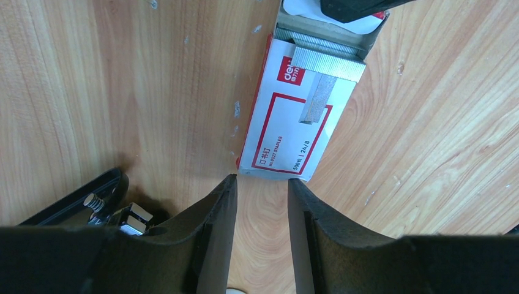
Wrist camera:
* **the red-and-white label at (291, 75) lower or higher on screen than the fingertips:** higher
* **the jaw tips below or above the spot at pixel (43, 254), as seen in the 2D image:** above
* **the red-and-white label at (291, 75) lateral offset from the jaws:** 1.2 cm right
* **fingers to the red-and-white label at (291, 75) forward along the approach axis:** 0.9 cm
